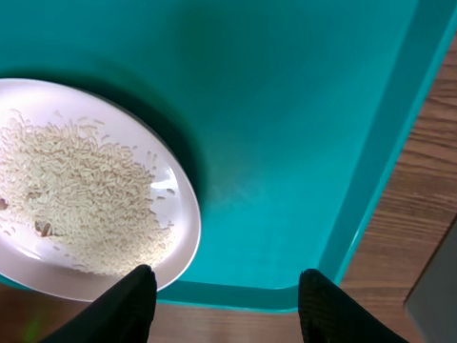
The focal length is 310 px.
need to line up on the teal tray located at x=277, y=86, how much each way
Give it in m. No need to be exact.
0.03 to the right and 0.04 up
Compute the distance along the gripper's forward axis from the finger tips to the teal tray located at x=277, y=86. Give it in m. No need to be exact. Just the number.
0.11
